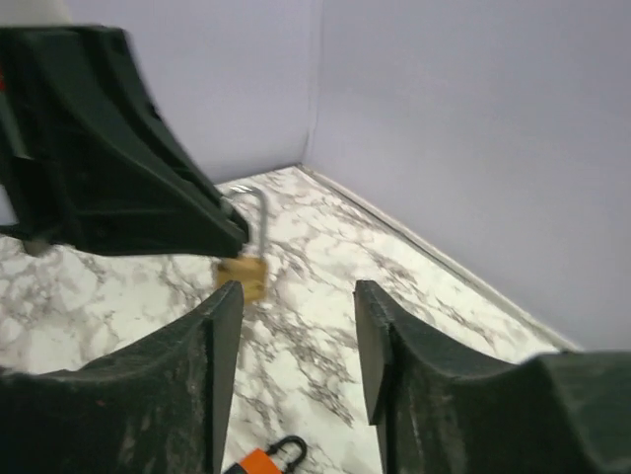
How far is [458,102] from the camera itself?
1.986ft

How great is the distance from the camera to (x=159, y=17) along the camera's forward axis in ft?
2.019

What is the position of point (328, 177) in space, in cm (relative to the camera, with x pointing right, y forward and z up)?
(2.7, 91.5, 14.4)

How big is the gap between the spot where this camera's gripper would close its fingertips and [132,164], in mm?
93

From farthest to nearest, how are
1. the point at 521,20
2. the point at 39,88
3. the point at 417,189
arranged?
the point at 417,189 > the point at 521,20 > the point at 39,88

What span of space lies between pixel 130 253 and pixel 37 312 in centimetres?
41.2

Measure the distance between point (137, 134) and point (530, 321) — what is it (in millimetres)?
615

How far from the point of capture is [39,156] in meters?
0.165

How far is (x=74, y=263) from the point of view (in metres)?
0.577

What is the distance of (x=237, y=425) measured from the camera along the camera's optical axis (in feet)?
1.348

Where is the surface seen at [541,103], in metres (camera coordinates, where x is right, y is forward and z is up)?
(0.299, 0.512, 0.180)

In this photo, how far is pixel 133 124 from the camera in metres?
0.182

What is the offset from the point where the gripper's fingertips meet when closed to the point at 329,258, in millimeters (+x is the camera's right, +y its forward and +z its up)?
(28, 512, -15)

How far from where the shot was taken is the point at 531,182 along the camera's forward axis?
55.4 cm

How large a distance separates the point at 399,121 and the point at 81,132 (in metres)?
0.619

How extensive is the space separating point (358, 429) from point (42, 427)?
43.2cm

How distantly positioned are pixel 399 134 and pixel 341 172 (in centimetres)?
19.2

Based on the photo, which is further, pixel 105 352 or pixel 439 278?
pixel 439 278

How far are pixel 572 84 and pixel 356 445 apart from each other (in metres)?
0.501

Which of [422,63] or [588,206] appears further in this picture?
[422,63]

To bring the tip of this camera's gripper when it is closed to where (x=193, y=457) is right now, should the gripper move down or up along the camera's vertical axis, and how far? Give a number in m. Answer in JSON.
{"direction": "down", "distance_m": 0.029}

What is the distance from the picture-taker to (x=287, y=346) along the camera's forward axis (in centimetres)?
50.2

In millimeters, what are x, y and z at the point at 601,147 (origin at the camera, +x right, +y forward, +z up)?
(352, 474, 113)

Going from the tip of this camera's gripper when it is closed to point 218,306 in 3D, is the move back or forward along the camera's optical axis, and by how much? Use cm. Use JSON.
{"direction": "back", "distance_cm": 3.8}

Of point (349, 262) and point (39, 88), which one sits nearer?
point (39, 88)

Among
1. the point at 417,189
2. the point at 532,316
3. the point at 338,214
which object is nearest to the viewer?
the point at 532,316

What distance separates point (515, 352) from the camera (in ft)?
1.770
